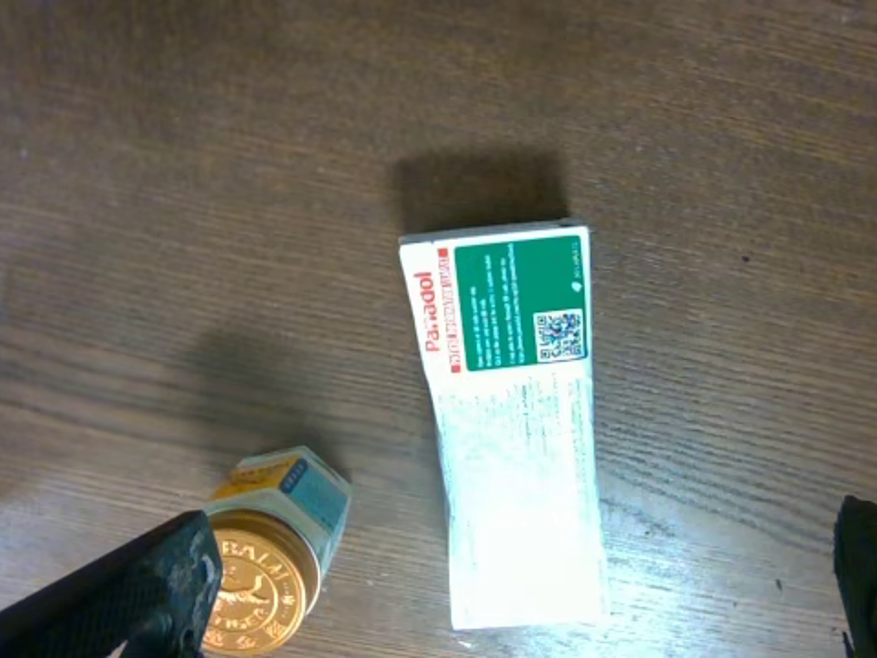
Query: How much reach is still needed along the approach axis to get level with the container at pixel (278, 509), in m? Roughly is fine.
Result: 0.06 m ahead.
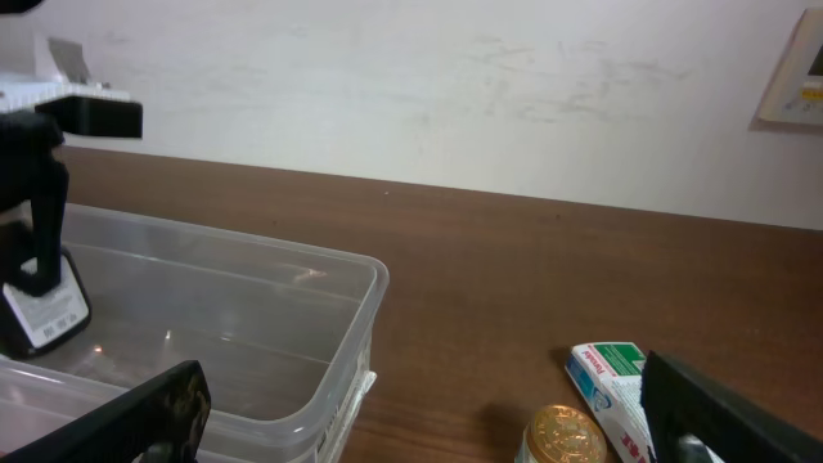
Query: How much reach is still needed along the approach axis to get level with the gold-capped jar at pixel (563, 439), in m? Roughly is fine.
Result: 0.08 m ahead.
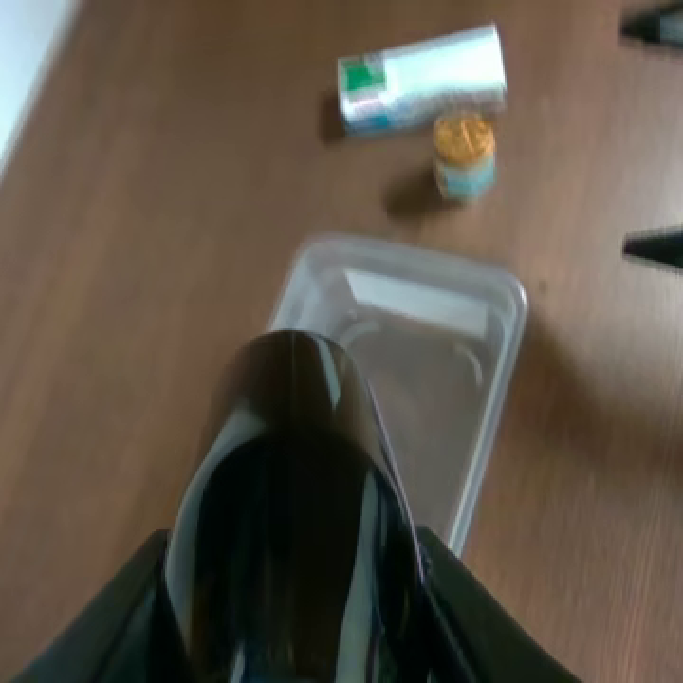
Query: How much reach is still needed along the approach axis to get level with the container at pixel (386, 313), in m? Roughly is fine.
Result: 0.34 m ahead.
